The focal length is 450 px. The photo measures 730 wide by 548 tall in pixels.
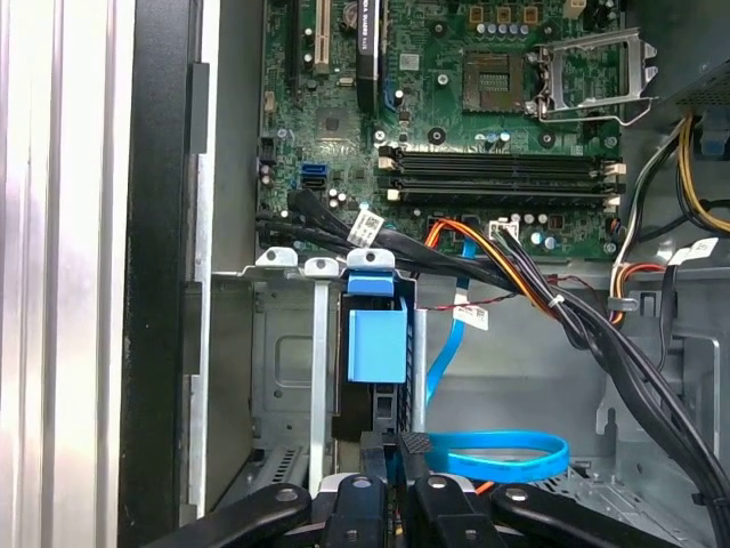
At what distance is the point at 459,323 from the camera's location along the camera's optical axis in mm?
253

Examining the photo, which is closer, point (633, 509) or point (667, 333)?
point (667, 333)

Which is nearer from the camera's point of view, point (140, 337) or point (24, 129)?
point (140, 337)

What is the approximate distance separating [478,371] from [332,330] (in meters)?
0.182

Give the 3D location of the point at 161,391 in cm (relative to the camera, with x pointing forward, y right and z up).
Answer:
(14.9, -6.6, -3.7)

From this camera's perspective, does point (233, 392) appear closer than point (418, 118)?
Yes

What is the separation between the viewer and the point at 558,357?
32.1 cm

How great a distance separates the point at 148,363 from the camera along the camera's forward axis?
149 mm

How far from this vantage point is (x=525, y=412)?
0.320 meters

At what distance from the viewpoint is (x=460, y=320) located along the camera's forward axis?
25.4 centimetres

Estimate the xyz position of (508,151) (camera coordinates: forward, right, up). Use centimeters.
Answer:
(30.5, 9.9, 8.7)

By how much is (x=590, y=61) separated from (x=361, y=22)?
16.9 centimetres

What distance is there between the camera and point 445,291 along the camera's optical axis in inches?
10.40

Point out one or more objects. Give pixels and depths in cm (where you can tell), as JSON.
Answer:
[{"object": "blue data cable", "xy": [502, 454]}, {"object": "disk", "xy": [376, 336], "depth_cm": 16.3}]

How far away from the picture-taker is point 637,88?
0.918 feet

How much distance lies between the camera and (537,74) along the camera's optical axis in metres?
0.306

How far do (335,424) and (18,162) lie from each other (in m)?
0.324
